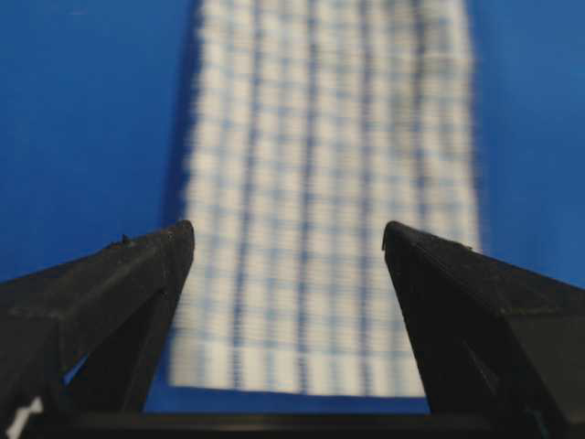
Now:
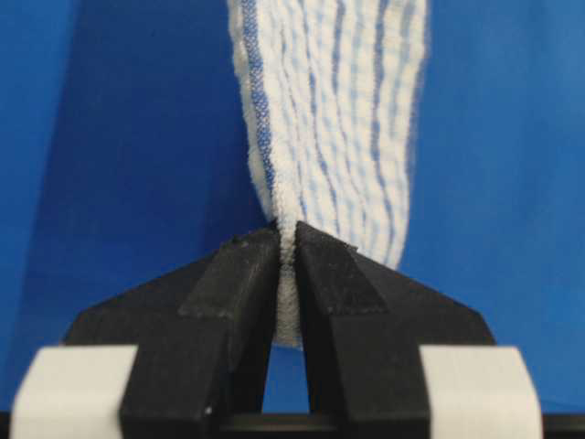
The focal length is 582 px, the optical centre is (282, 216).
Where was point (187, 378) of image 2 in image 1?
on the gripper
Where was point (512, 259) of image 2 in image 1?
hidden
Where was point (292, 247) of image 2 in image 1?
moved
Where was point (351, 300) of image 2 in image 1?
on the gripper
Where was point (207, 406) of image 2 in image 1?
on the gripper
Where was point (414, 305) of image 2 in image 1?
on the gripper
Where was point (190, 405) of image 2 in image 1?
on the gripper
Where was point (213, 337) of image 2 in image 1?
on the gripper
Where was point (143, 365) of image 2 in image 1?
on the gripper
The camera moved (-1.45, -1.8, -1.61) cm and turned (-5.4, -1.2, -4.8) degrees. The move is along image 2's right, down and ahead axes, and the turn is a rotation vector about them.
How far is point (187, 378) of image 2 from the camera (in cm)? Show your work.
In image 1: it moves with the camera, so can't triangulate
Depth ~ 7.7 cm
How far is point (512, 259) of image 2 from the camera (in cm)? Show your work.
In image 1: hidden, so can't triangulate
Depth ~ 28.3 cm
